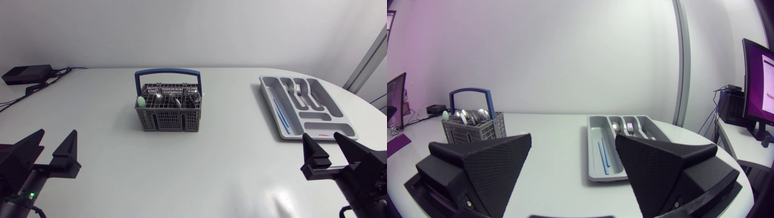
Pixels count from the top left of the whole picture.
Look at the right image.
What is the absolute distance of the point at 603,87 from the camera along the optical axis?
789mm

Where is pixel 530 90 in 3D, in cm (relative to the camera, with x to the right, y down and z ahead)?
(-26.7, -7.0, 79.6)

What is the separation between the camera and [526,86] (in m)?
0.79

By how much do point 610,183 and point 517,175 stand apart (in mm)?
277

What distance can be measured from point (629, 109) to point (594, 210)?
706 millimetres

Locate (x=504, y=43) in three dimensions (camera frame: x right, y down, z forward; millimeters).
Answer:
(-446, -366, 726)

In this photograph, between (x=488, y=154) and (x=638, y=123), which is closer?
(x=488, y=154)

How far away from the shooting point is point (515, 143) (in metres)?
0.08

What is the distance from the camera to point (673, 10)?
63.7 centimetres

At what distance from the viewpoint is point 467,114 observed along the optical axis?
0.33 m

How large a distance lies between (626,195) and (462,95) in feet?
3.81

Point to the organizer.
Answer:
(595, 155)

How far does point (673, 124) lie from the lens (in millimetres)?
614

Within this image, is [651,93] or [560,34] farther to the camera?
[651,93]

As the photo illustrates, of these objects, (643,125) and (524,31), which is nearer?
(643,125)

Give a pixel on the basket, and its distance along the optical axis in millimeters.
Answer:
(472, 125), 299 millimeters

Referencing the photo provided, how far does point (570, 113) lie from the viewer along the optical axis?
32.56 inches

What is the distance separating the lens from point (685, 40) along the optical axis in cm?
47.9

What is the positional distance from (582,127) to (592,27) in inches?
21.85
